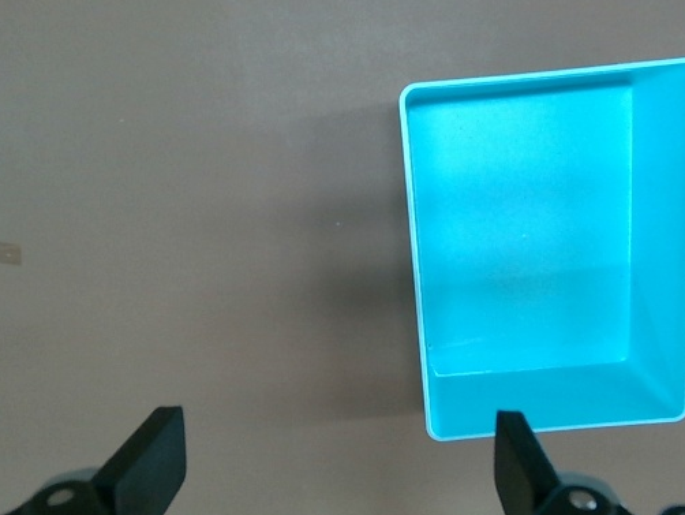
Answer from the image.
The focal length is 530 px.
| the spot at (591,198) distance to camera | 51.5 centimetres |
| camera range to the spot at (66,118) | 54.0 centimetres |
| lens-to-spot at (261,288) distance | 57.1 centimetres |
| nearer the camera, the spot at (666,227) or the spot at (302,271) | the spot at (666,227) |
